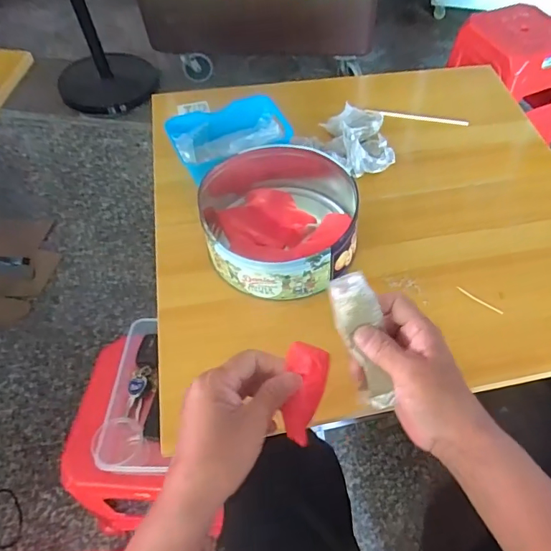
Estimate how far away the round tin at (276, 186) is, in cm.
57.2
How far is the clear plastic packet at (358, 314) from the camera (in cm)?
36.8
